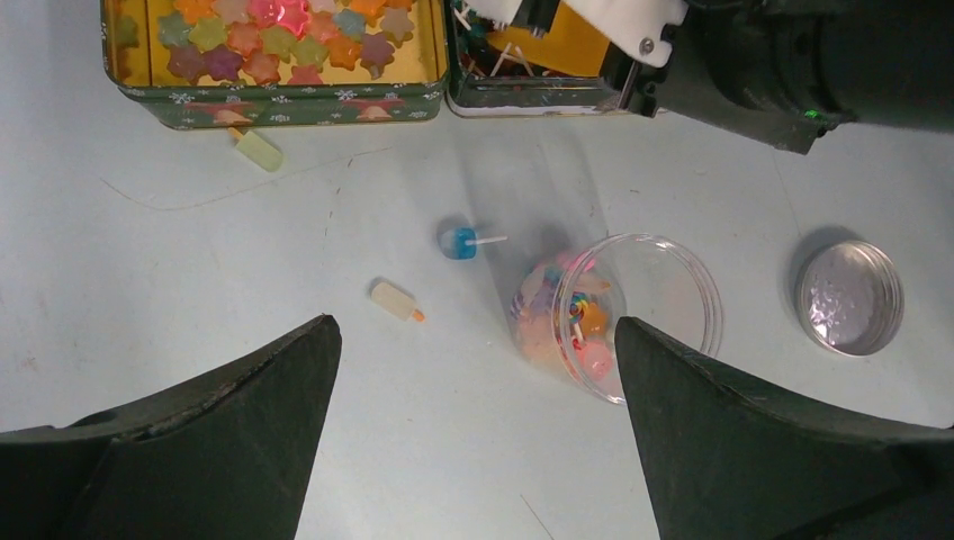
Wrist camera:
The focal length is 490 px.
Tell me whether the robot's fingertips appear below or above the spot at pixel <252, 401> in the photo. Above.
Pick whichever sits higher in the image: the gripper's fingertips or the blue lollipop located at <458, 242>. The blue lollipop located at <458, 242>.
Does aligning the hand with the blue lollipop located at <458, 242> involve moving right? No.
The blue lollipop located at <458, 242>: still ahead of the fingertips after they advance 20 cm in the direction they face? No.
